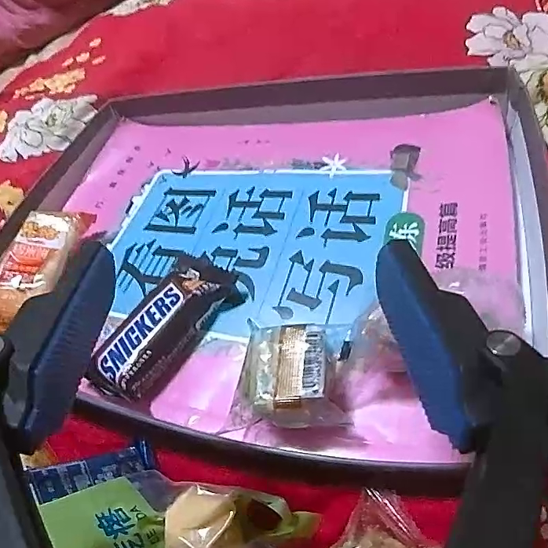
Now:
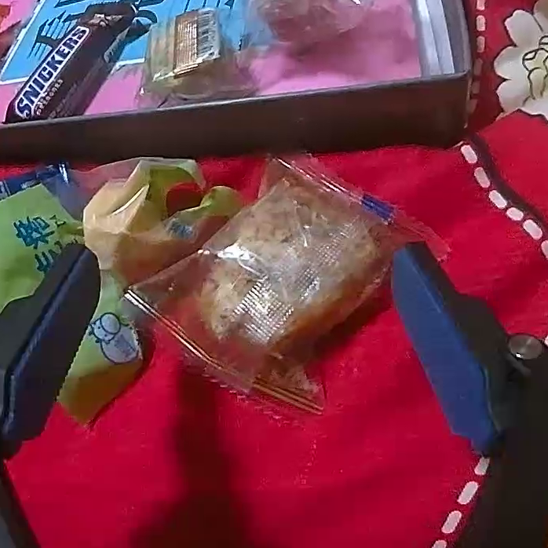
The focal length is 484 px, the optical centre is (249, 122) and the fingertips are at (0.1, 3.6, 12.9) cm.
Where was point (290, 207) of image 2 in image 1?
out of view
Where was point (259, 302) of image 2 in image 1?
out of view
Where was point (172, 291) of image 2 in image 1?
out of view
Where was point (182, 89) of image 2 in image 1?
[279, 417]
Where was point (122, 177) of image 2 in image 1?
[206, 486]
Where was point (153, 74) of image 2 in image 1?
[252, 393]
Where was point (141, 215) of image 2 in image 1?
[224, 537]
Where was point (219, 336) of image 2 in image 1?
out of view
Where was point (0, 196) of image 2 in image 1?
[81, 483]
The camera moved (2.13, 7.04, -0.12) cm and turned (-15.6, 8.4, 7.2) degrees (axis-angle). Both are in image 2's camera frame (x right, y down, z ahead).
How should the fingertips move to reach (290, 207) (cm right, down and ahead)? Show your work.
Match in image 1: out of view, so can't triangulate
Estimated depth: about 12.8 cm
Right of the camera = (x - centre x) * depth / focal length = (290 - 249) * 12.8 / 484 = 1.1 cm
Down from the camera = (y - centre y) * depth / focal length = (207 - 122) * 12.8 / 484 = 2.2 cm
From the fingertips = (right, down, depth) - fingertips = (1.1, 2.2, 12.8) - (0.1, 3.6, 12.9) = (1.0, -1.4, -0.1) cm
Between the fingers? maybe
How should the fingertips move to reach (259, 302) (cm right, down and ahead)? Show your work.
Match in image 1: out of view, so can't triangulate
Estimated depth: about 11.6 cm
Right of the camera: about 0.3 cm
Down from the camera: about 4.5 cm
From the fingertips = (right, down, depth) - fingertips = (0.3, 4.5, 11.6) - (0.1, 3.6, 12.9) = (0.2, 0.9, -1.3) cm
Between the fingers? yes
